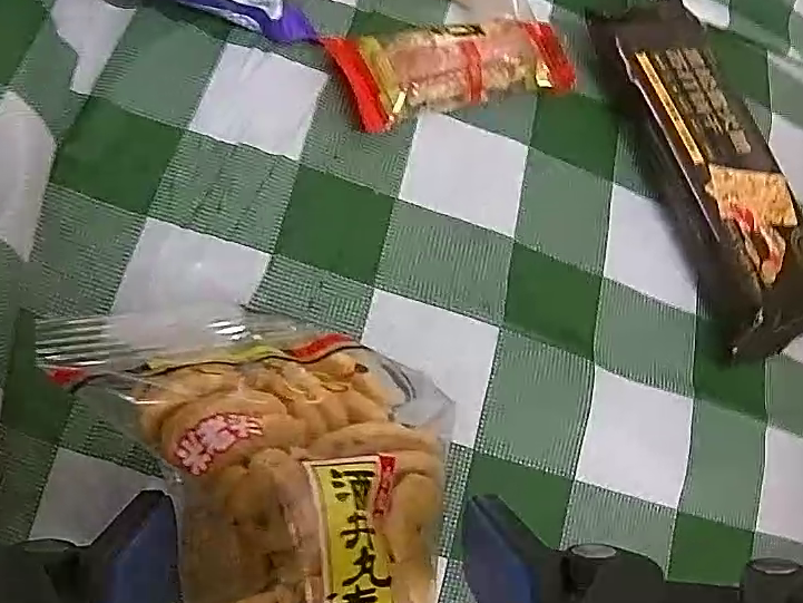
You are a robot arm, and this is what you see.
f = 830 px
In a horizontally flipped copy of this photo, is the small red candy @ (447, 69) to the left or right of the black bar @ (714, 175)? Right
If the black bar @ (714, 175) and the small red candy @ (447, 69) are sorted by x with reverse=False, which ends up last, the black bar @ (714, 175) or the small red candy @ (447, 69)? The black bar
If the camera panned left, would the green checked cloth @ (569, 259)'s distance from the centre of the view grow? Yes
